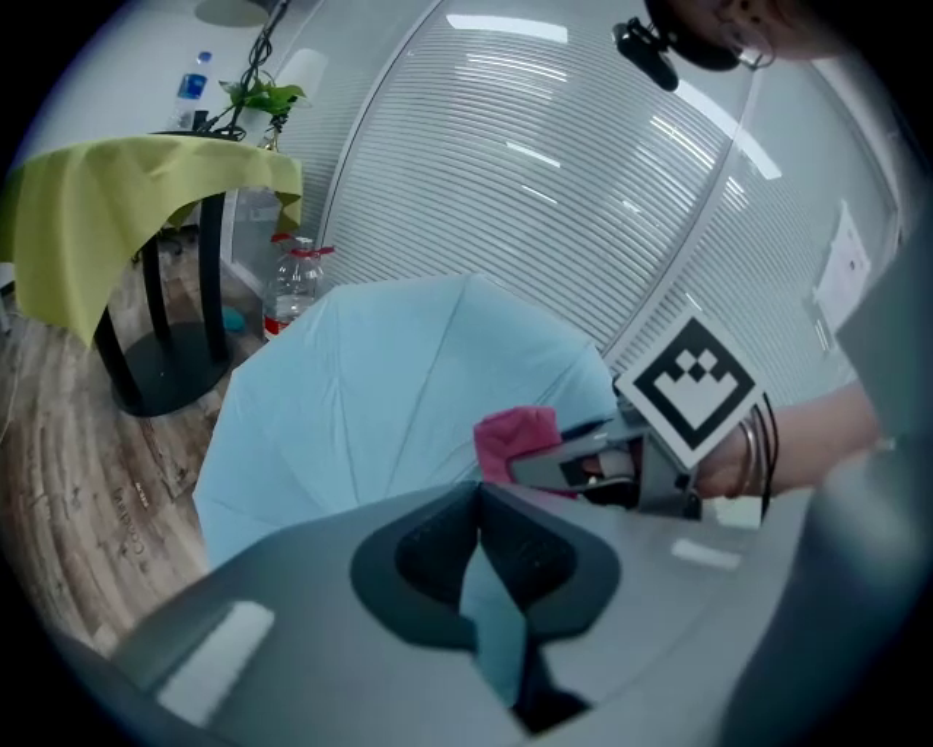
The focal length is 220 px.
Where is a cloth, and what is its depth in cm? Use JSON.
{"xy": [516, 432], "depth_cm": 19.0}
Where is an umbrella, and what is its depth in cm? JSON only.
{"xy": [360, 406], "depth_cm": 23.2}
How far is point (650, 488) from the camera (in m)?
0.098
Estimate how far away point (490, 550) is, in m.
0.090
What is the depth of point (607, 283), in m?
0.551
